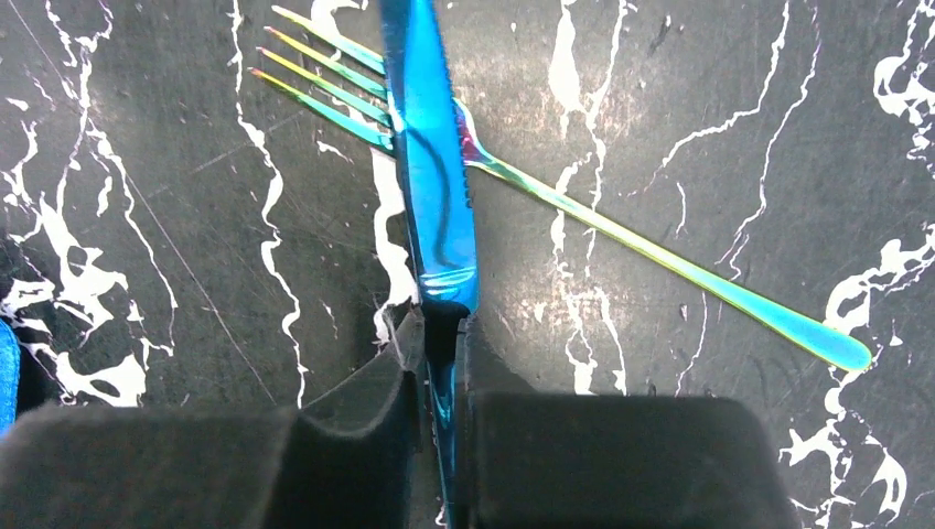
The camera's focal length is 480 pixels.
Estimate how far the slim iridescent utensil at 829,344 sits to the left or right of the gripper tips. (Unit: centimetres) Reply in plain English. Around 13.2 cm to the right.
Please report the distance between the lens and the slim iridescent utensil at 829,344. (Unit: centimetres) Reply in plain English. That's 16.3 cm.
